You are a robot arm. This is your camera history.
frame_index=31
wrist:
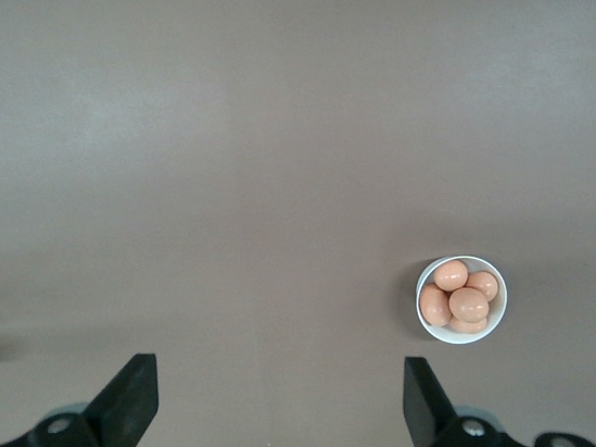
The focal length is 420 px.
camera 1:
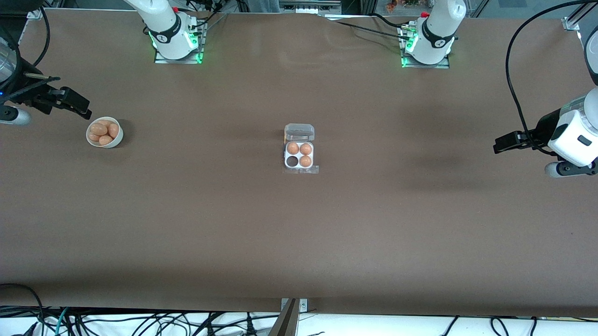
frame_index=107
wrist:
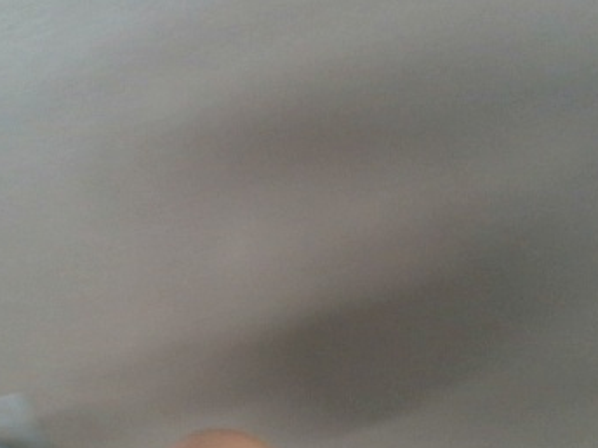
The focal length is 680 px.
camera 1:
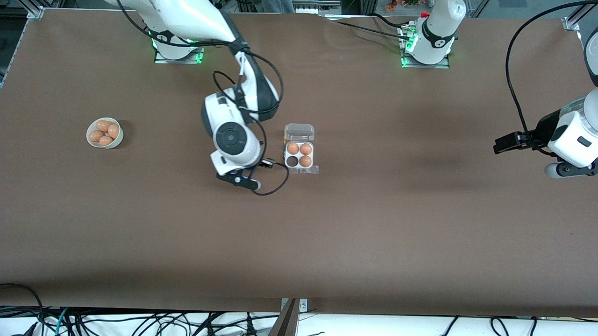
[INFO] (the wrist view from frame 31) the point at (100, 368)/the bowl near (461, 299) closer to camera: The bowl near (461, 299).
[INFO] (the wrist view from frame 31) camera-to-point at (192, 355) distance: 601 mm.
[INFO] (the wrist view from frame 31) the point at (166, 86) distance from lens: 542 mm.
